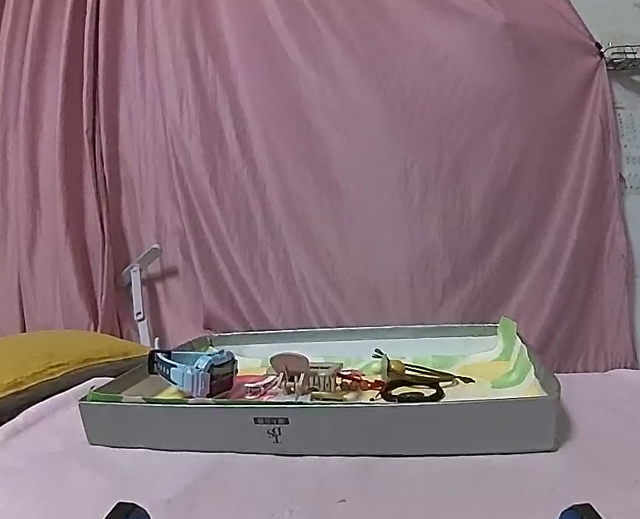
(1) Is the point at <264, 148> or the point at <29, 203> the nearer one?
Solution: point at <264, 148>
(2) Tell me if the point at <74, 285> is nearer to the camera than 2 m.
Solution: Yes.
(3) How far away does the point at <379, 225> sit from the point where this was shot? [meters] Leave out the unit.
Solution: 1.37
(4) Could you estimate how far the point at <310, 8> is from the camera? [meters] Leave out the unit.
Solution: 1.35
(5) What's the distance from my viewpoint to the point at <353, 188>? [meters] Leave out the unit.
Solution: 1.38
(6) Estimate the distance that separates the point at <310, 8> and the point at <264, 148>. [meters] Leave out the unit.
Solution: 0.47
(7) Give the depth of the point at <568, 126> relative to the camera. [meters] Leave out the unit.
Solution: 1.21
